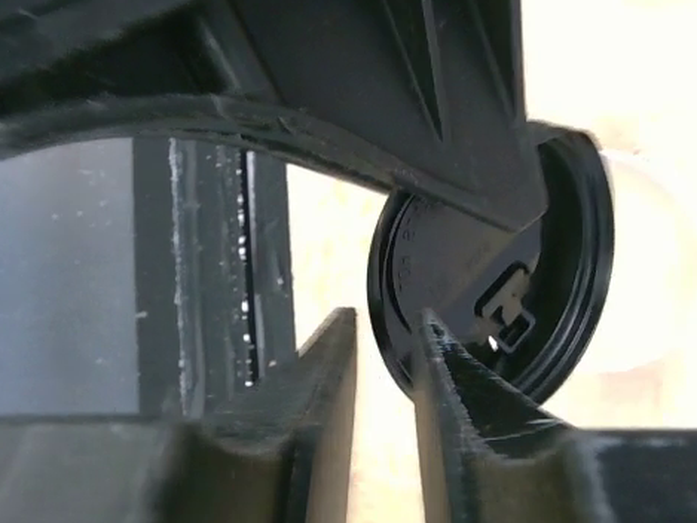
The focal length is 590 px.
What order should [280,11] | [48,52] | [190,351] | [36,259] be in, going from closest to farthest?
[48,52], [280,11], [190,351], [36,259]

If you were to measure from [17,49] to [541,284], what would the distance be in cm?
14.6

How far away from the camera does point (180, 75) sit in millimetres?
90

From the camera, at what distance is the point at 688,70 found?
30.5 cm

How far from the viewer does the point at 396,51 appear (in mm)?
114

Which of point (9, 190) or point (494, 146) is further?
point (9, 190)

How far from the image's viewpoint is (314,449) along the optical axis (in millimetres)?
71

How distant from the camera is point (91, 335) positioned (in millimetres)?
524

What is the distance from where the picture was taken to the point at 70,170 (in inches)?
21.40

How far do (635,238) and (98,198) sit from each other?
43.3 centimetres

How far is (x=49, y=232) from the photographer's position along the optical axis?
0.555 meters

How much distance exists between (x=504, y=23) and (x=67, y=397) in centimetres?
53.1

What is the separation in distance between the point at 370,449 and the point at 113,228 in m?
0.291

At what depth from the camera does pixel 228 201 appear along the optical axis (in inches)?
18.06

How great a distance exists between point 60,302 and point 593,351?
45.6 cm

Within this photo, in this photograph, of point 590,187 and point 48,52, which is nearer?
point 48,52

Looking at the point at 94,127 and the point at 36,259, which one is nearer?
the point at 94,127

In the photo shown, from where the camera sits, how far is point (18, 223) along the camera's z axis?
22.74 inches

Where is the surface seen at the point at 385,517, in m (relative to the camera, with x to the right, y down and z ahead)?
(0.025, 0.170, 0.390)

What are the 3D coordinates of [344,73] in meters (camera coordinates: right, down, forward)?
(-0.001, -0.035, 0.109)

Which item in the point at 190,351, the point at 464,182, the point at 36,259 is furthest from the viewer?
the point at 36,259

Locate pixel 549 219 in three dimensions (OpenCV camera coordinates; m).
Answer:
(0.060, -0.013, 0.171)

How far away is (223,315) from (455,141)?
0.359 m
